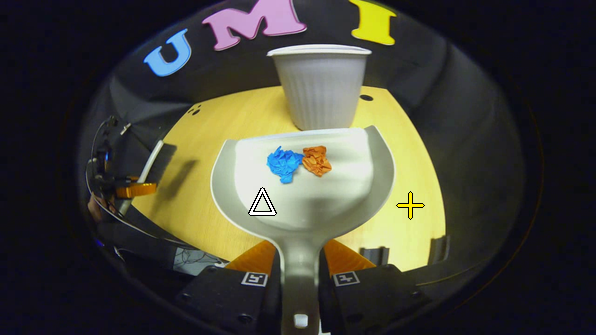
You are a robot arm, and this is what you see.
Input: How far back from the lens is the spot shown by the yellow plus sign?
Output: Roughly 20.1 centimetres.
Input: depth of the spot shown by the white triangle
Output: Roughly 16.7 centimetres.
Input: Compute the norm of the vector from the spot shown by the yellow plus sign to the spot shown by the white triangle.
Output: Roughly 24.0 centimetres.
